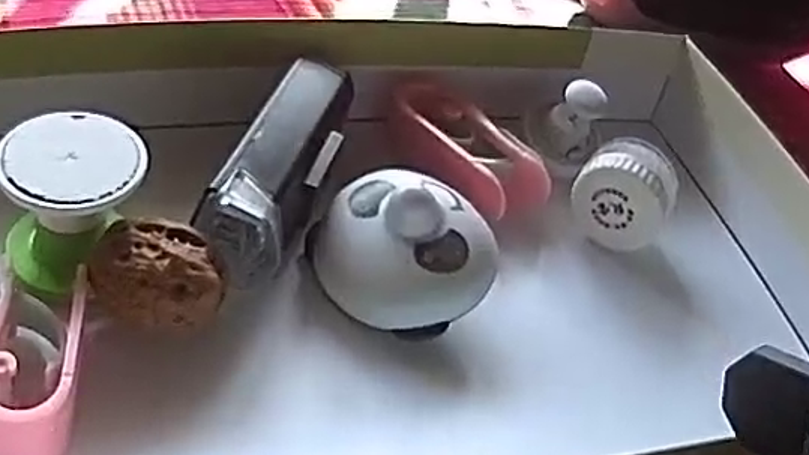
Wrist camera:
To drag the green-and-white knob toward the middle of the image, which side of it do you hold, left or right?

right

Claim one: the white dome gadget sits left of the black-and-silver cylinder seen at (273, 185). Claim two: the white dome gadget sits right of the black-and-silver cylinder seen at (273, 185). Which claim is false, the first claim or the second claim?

the first claim

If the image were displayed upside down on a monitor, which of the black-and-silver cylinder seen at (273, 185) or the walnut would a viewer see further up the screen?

the walnut

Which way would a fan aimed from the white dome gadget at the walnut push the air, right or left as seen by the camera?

left

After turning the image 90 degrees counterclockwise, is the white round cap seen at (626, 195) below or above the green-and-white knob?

above

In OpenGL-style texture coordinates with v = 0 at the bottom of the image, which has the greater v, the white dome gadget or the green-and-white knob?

the green-and-white knob

